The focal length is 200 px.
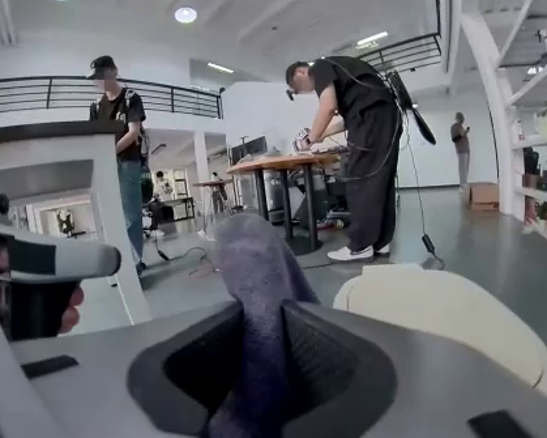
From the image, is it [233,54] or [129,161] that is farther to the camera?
[233,54]

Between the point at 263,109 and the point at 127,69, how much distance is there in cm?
372.8

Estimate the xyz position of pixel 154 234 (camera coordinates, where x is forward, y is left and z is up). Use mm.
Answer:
(3014, 2009, -290)

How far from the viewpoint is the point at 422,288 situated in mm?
237

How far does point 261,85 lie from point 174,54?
2933 mm

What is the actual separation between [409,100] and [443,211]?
1.997 meters

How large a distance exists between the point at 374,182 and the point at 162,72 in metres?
6.049

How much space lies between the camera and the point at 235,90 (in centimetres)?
490.8

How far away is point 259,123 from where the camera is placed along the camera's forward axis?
455.2 centimetres

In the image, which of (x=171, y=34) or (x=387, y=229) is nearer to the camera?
(x=387, y=229)

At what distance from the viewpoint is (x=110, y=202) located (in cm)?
37.2

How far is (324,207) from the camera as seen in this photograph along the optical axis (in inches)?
85.60

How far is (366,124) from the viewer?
102.0 centimetres

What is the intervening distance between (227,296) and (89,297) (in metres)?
1.017

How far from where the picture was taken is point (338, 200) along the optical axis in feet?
8.121

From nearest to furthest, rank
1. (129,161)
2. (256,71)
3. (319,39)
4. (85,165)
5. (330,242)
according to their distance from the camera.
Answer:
(85,165) → (129,161) → (330,242) → (319,39) → (256,71)

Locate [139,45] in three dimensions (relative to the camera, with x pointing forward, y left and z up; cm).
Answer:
(341.2, 354.2, 459.4)

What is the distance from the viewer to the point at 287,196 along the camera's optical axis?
1984 mm

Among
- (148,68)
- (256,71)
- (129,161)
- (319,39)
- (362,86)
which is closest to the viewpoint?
(362,86)

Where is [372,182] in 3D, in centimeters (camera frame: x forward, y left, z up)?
(110.7, -59.7, 21.3)

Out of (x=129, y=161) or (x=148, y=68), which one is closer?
(x=129, y=161)

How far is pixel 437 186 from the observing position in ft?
13.791

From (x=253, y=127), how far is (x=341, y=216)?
3719 millimetres
